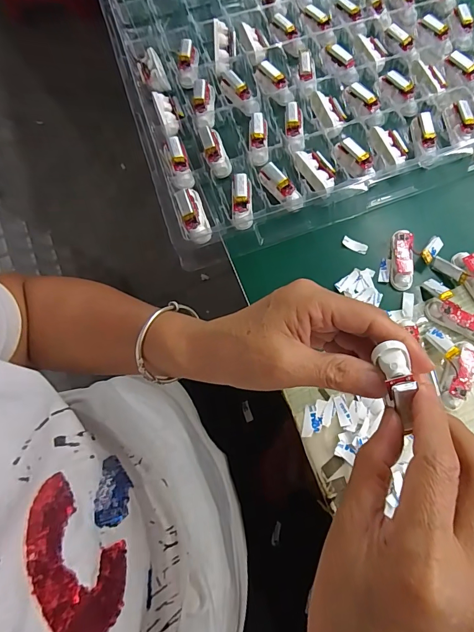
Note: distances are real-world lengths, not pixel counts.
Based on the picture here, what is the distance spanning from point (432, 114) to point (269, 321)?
351 millimetres

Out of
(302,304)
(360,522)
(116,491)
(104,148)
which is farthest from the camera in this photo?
(104,148)

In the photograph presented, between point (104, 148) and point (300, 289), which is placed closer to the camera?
point (300, 289)

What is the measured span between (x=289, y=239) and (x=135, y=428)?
249mm

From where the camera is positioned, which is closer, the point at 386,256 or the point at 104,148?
the point at 386,256

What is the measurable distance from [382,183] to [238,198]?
0.516 ft

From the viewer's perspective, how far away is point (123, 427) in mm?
411

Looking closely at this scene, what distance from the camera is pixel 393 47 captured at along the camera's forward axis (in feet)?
1.291

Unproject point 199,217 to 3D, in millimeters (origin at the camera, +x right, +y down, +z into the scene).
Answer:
(-32, -103, 378)

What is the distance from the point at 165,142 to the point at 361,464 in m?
0.391

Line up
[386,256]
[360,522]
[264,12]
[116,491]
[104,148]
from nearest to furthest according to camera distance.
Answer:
[360,522], [116,491], [386,256], [264,12], [104,148]

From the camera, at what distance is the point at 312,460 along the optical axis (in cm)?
31.9

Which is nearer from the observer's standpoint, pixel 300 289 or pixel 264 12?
pixel 300 289

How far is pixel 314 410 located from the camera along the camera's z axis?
1.073 feet

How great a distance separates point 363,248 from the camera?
35.9 centimetres

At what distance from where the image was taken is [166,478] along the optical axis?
38.0 cm

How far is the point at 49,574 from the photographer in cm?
24.3

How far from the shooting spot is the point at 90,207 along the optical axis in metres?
1.495

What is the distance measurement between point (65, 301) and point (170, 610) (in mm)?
254

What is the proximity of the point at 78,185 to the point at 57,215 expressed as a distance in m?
0.139

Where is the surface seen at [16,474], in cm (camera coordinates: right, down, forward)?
(-11.8, 8.6, 24.7)

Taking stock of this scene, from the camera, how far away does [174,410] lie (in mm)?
457

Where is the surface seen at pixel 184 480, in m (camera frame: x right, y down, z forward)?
(-0.043, 0.152, 0.387)
